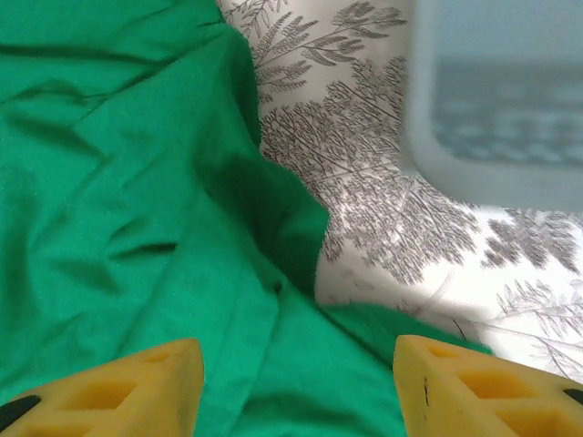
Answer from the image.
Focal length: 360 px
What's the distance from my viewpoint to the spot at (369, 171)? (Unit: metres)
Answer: Somewhere near 0.171 m.
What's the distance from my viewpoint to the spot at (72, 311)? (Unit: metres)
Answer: Depth: 0.179 m.
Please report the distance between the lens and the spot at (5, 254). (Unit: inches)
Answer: 7.0 in from the camera.
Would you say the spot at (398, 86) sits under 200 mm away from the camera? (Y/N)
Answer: Y
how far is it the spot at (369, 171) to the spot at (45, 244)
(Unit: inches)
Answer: Roughly 6.4 in in a straight line.
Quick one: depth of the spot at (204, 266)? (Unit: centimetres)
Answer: That's 15.2 cm.
